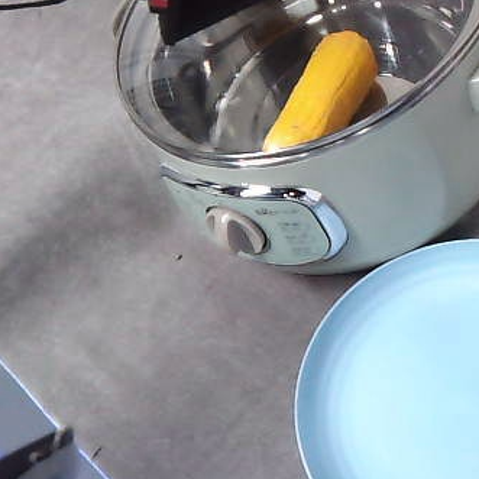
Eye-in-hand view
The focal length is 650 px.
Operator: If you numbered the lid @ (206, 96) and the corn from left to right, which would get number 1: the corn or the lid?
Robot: The lid
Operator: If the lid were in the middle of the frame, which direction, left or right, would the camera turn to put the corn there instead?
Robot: Right
